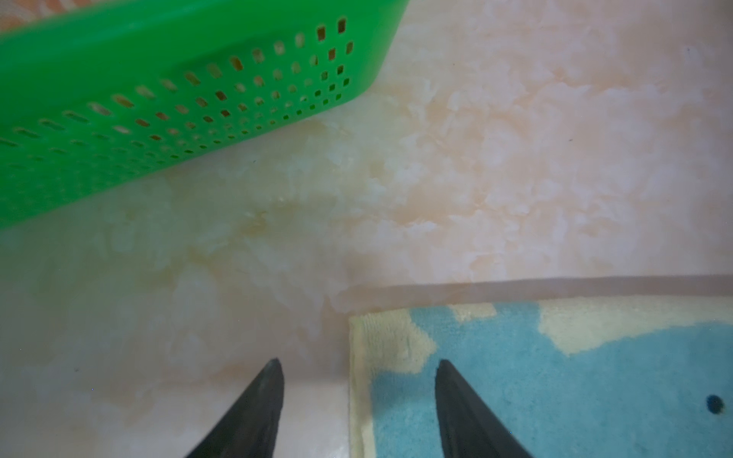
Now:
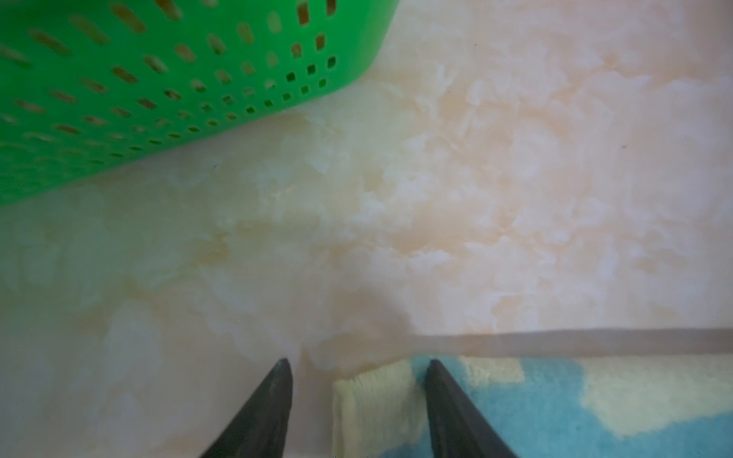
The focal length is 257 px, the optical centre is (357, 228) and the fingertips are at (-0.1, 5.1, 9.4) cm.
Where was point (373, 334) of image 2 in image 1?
[379, 285]
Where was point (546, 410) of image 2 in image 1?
[514, 337]
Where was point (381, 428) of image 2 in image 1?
[382, 348]
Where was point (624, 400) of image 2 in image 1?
[570, 326]
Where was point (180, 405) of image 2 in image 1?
[233, 342]
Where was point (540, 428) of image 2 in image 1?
[510, 350]
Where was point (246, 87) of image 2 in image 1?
[287, 101]
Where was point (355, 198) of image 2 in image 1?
[363, 183]
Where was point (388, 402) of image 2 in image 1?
[389, 330]
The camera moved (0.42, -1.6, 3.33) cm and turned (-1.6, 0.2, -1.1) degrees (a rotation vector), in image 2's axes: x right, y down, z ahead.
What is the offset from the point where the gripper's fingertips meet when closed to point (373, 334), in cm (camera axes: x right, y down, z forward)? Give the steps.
In image 1: (379, 285)
Lens distortion: small
Without the rotation = (379, 285) rotated by (1.6, -0.2, 1.1) degrees = (377, 278)
Parallax in y = 278 - 334 = -56 px
Pixels from centre = 278 - 228 = 50 px
Depth = (focal length * move down - pixels from centre * move ahead) / parallax = (257 * (-1.6) - 50 * 3.33) / (-56) = (-411.2 - 166.5) / (-56) = -577.7 / (-56) = 10.3 cm
Right of the camera ≈ 0.7 cm
Down from the camera ≈ 4.0 cm
Offset = (right, down, depth) - fingertips = (0.7, 4.0, 10.3) - (-0.1, 5.1, 9.4) = (0.8, -1.1, 0.9) cm
Between the fingers? maybe
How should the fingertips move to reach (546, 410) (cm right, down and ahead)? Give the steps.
In image 1: (514, 337)
Lens distortion: small
Without the rotation = (514, 337) rotated by (1.6, -0.2, 1.1) degrees = (509, 331)
Parallax in y = 331 - 410 = -79 px
Pixels from centre = 331 - 228 = 103 px
Depth = (focal length * move down - pixels from centre * move ahead) / parallax = (257 * (-1.6) - 103 * 3.33) / (-79) = (-411.2 - 342.99) / (-79) = -754.19 / (-79) = 9.5 cm
Right of the camera ≈ 7.1 cm
Down from the camera ≈ 6.4 cm
Offset = (right, down, depth) - fingertips = (7.1, 6.4, 9.5) - (-0.1, 5.1, 9.4) = (7.2, 1.3, 0.1) cm
Between the fingers? no
